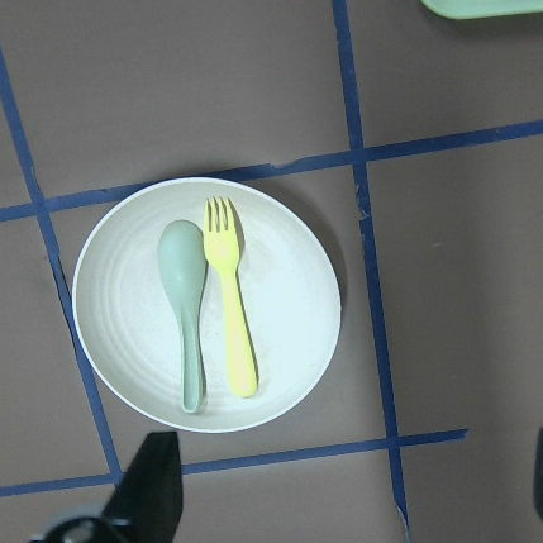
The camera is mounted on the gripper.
will need to grip the plate located at <291, 296>, how wide is it
1: 2 inches 2: 1 inch 3: 4 inches 4: 8 inches
4
How far away from the viewer does the plate located at <291, 296> sit?
1: 18 inches 2: 53 inches 3: 31 inches
1
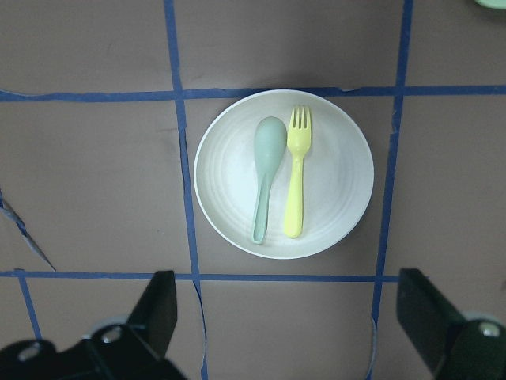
How far away from the viewer does the fork located at <299, 130> sit?
1: 24 inches 2: 16 inches 3: 10 inches 4: 7 inches
2
